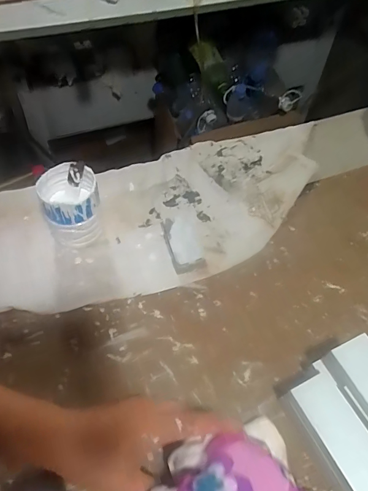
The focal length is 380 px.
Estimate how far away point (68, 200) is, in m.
0.416
